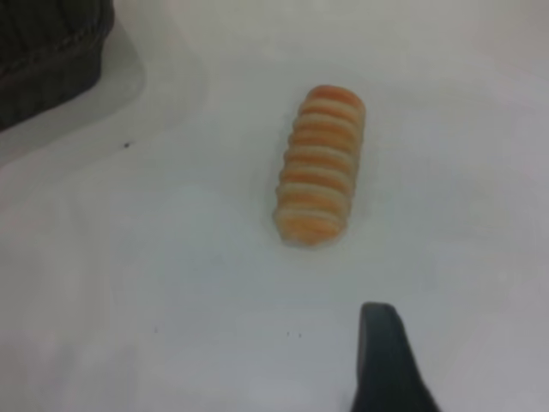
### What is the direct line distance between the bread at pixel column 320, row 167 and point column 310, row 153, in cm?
Roughly 1.6 centimeters.

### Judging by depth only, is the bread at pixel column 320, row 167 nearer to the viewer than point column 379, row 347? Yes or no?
No.

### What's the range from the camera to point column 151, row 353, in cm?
Roughly 41.7 centimeters.

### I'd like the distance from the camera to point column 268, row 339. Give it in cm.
Roughly 41.8 centimeters.

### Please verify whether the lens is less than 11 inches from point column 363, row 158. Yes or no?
No.

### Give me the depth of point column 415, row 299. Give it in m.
Roughly 0.426 meters.

